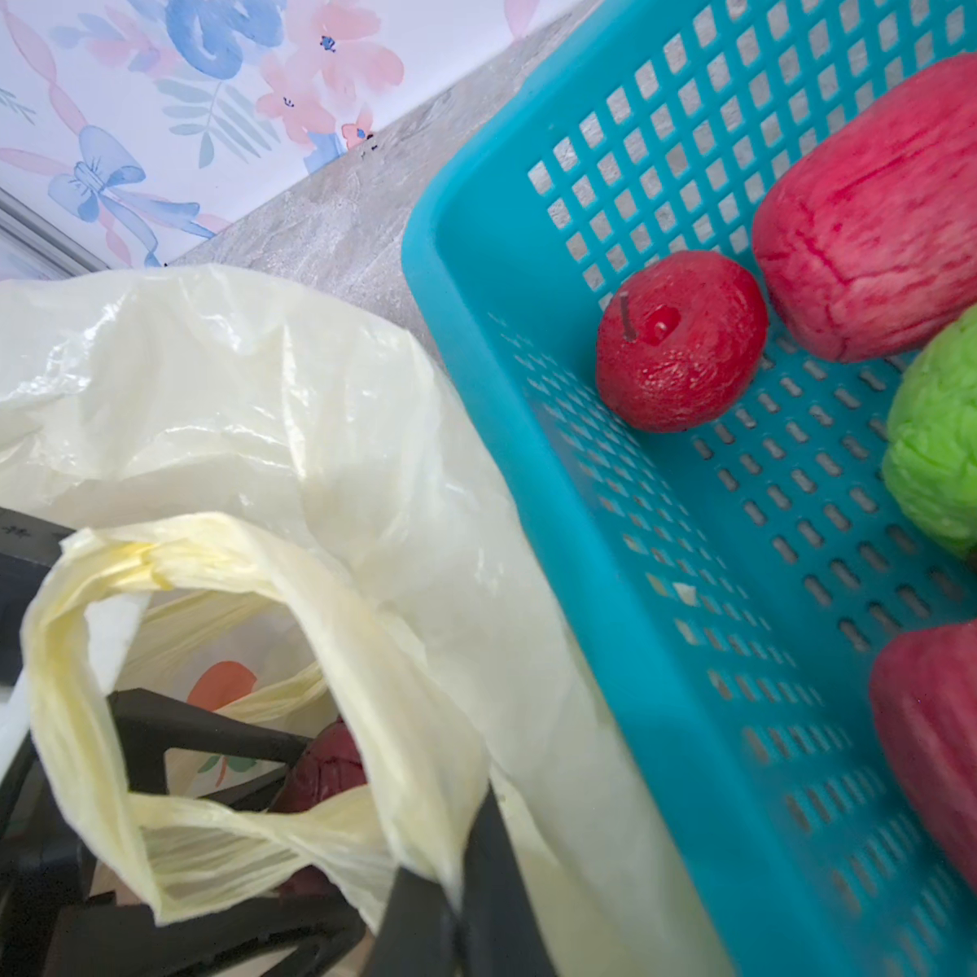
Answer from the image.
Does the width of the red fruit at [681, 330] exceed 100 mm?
no
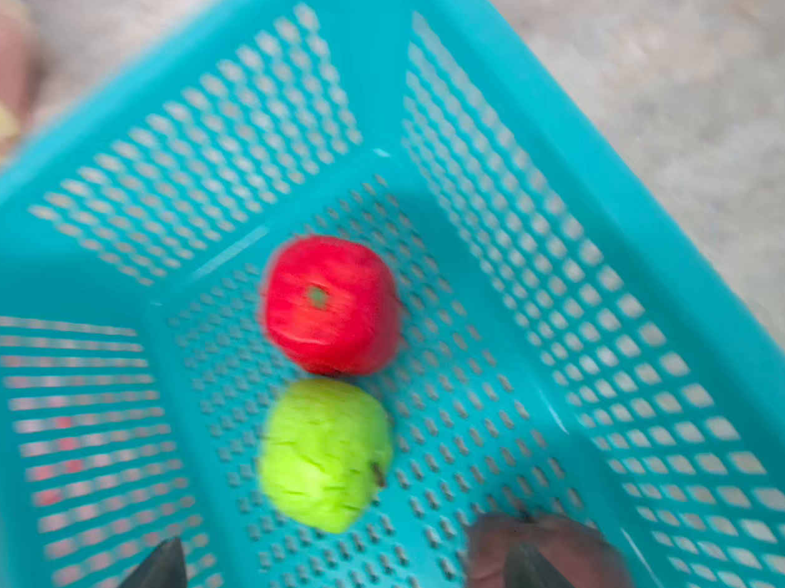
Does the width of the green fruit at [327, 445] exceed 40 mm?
yes
